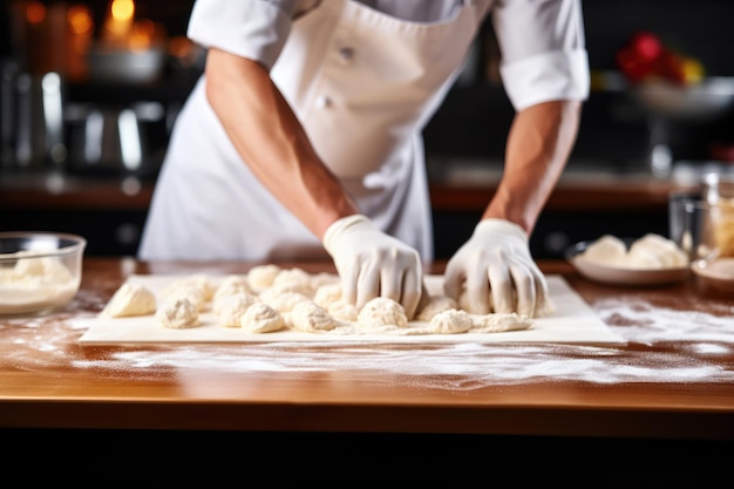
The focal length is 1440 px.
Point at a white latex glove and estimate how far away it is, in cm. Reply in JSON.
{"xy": [373, 264], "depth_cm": 154.5}
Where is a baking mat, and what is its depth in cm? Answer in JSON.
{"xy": [211, 331], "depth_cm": 150.4}
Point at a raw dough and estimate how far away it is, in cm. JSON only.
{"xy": [501, 323], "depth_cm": 151.3}
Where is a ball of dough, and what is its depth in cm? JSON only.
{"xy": [130, 301], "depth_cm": 155.4}
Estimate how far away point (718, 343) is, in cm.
148.0
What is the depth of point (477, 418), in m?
1.285
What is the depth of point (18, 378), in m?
1.350
